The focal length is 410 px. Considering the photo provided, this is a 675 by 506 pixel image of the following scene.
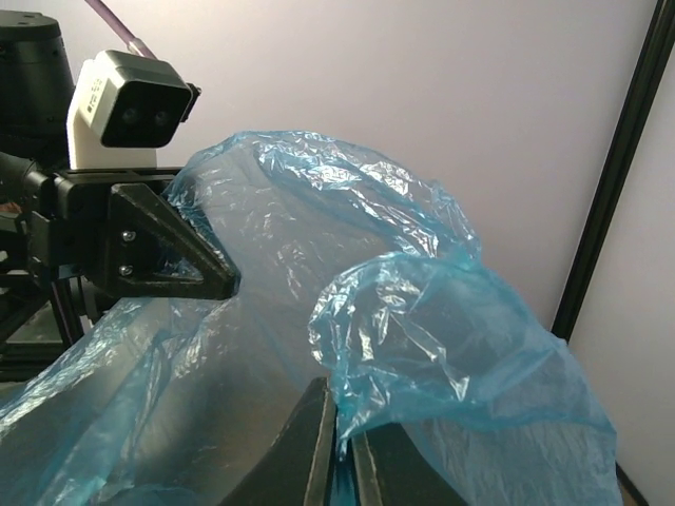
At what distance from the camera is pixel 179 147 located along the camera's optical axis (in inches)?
27.28

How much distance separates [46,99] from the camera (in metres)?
0.243

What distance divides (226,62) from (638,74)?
0.670 metres

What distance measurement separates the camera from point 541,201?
0.769m

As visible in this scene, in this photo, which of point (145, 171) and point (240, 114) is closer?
point (145, 171)

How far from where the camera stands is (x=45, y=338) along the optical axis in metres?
1.006

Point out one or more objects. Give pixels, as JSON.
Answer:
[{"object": "bag", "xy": [452, 349]}]

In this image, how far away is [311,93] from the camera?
667mm

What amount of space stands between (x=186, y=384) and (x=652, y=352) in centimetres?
75.6

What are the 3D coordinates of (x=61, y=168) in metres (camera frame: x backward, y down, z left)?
(-0.245, -0.051, 0.165)

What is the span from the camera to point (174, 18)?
61.6 cm

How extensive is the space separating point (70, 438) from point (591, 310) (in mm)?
889

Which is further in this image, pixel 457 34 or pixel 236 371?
pixel 457 34

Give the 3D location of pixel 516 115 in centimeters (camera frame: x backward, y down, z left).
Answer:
(-69.8, -23.5, -30.9)

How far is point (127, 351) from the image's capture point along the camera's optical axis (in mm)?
224

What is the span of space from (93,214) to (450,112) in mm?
613

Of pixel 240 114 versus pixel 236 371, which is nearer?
pixel 236 371

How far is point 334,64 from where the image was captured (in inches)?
25.63
